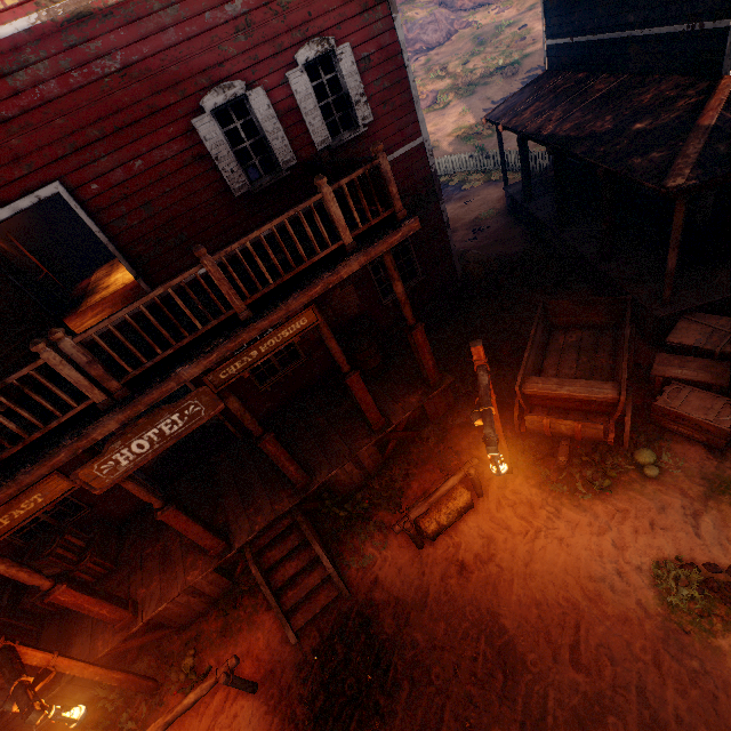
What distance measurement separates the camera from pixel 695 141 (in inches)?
232

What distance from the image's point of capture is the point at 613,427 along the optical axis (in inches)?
239

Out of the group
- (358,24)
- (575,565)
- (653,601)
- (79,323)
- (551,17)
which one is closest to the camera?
(653,601)

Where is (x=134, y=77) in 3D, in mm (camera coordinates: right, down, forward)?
(-3762, -4691, 5945)

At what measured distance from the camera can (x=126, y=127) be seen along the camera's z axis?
6141mm

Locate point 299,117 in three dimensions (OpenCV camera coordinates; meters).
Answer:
(-1.31, -4.97, 7.32)

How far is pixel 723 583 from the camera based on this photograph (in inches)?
196

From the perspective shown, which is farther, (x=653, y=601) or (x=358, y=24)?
(x=358, y=24)

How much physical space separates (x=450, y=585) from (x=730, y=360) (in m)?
6.39

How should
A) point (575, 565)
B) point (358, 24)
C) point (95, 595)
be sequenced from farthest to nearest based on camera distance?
point (358, 24), point (95, 595), point (575, 565)

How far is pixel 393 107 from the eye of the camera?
8.14 m

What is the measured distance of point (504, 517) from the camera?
6.68 meters

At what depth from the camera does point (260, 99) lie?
22.5 ft

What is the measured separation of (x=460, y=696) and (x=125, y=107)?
34.2 feet

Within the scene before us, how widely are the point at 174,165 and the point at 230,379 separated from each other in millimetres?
4314

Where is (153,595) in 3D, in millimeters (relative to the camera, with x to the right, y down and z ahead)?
(-4110, 4464, 7090)

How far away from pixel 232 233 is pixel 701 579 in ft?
31.9

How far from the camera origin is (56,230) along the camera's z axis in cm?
1507

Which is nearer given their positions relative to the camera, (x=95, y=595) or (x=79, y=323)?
(x=95, y=595)

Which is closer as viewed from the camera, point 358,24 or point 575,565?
point 575,565

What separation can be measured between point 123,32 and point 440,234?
24.6 feet

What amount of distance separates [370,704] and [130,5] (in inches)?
442

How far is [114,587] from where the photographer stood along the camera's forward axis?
759cm
